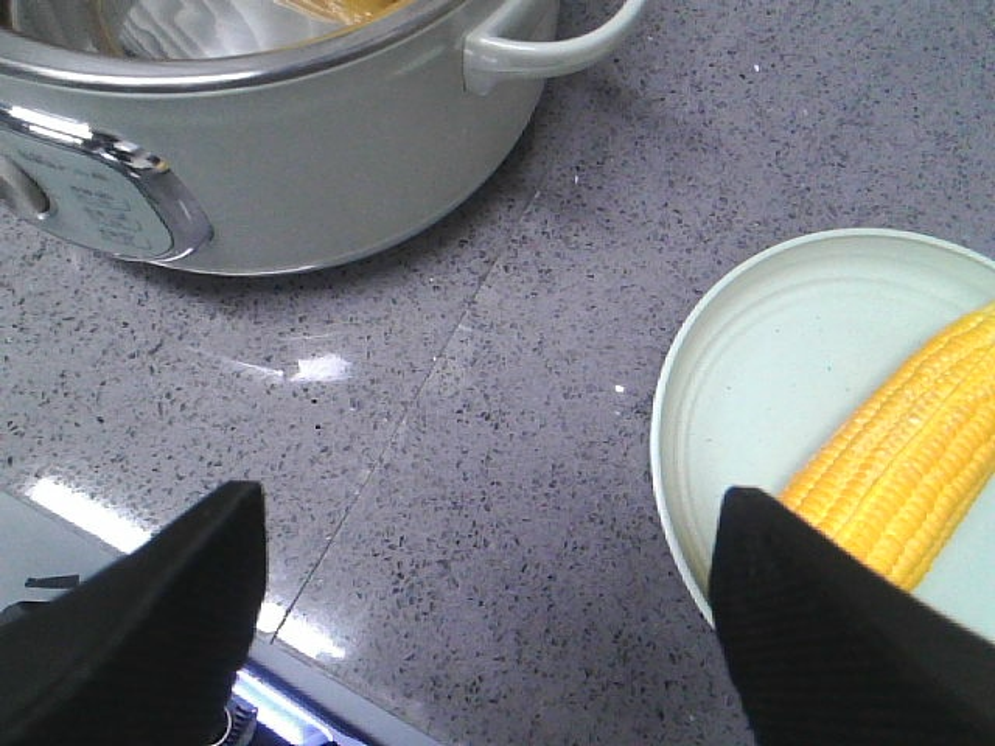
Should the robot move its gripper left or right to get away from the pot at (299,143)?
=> Right
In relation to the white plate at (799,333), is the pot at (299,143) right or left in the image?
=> Left
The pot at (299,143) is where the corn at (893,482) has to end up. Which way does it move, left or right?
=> Left
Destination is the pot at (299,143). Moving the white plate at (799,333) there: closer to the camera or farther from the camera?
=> Closer
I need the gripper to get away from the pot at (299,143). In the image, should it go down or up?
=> Down
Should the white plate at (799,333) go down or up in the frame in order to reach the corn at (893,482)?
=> Down
